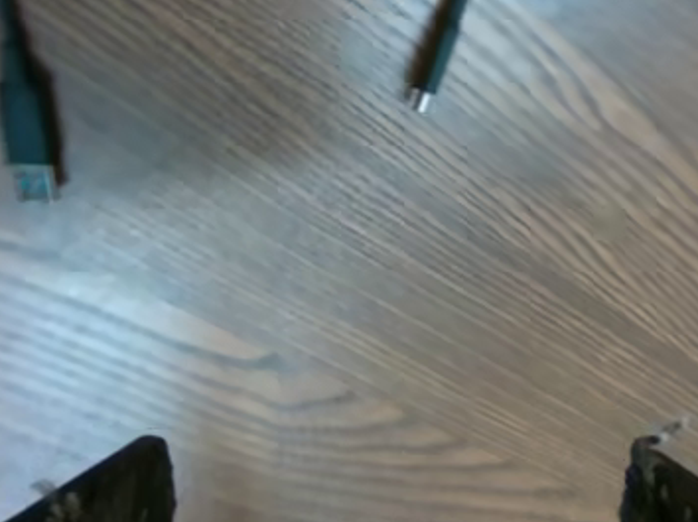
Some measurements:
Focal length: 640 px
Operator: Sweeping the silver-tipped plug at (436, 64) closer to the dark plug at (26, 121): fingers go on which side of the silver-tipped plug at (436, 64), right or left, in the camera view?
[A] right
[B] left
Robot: [A] right
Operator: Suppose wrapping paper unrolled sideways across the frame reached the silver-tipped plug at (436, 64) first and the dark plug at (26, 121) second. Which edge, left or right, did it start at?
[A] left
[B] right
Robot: [B] right
